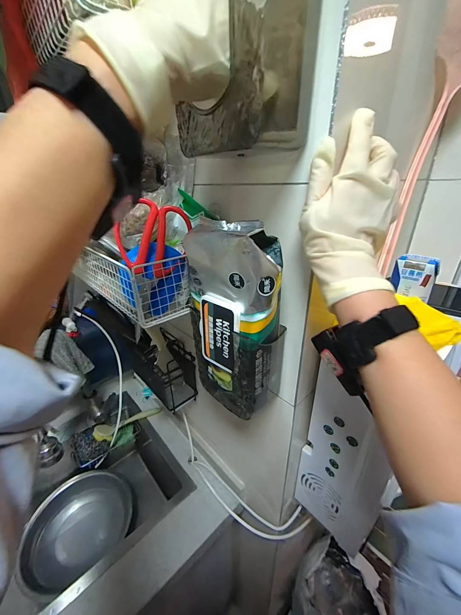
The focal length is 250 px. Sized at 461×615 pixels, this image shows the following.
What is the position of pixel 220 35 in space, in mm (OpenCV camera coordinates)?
(-7, -195, 181)

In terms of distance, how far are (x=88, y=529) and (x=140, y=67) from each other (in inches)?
45.21

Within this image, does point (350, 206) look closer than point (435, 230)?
Yes

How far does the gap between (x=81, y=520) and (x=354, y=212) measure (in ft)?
3.672

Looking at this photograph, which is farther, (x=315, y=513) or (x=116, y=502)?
(x=116, y=502)

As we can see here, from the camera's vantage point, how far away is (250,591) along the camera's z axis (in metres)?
1.011

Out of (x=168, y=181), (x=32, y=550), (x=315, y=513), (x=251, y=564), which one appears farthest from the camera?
(x=251, y=564)

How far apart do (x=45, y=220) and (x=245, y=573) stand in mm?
1460

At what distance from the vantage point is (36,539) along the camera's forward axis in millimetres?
721

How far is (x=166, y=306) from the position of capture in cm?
34.9

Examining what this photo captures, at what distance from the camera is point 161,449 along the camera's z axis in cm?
76.4

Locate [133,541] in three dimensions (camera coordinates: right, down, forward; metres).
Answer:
(-0.215, 0.518, 0.559)

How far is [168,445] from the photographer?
757 mm

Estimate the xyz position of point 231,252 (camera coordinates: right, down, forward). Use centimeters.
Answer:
(0.2, -5.6, 25.5)

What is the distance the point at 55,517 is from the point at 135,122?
1.071m

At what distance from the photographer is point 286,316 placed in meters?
0.329

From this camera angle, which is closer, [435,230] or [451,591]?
[451,591]

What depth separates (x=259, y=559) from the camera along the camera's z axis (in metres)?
1.023

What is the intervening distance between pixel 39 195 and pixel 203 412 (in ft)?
2.409

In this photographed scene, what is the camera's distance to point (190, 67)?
178 mm

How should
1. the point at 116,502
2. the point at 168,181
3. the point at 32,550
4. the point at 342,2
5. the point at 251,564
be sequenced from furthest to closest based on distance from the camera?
the point at 251,564, the point at 116,502, the point at 32,550, the point at 168,181, the point at 342,2

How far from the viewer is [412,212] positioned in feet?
1.689

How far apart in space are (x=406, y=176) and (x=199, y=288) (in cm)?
36.6
